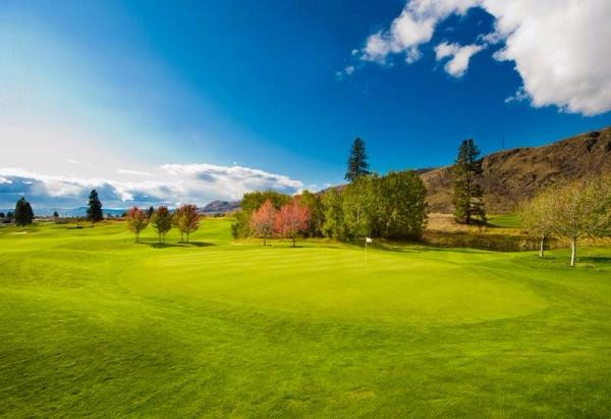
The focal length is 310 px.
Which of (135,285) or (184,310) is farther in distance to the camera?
(135,285)

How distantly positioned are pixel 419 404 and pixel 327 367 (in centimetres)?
263

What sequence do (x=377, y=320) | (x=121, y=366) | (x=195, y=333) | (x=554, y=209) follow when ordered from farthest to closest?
(x=554, y=209) → (x=377, y=320) → (x=195, y=333) → (x=121, y=366)

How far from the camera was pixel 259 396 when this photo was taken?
6547mm

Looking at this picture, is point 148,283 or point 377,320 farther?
point 148,283

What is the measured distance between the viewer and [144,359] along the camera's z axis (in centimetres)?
784

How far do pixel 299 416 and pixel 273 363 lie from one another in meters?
2.51

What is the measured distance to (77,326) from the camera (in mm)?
9016

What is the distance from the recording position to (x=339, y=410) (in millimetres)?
6012

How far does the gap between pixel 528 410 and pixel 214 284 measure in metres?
14.9

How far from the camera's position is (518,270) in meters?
24.8

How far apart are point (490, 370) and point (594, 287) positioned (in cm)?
1664

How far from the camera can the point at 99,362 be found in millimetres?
7445

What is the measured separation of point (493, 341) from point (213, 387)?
8.63 m

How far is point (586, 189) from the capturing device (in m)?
30.4

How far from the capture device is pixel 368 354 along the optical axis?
9.03 m

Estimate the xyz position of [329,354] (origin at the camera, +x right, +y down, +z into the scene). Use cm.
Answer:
(69, 419, 905)

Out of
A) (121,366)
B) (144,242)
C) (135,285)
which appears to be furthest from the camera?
(144,242)

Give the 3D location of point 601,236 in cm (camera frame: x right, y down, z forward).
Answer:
(2742, 245, 2892)

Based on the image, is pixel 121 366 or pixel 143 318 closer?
pixel 121 366

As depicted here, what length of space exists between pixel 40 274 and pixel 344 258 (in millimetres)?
21546

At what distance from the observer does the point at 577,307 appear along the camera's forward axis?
46.6ft

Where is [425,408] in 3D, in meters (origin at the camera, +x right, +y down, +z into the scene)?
(2.24, 3.72, 5.85)
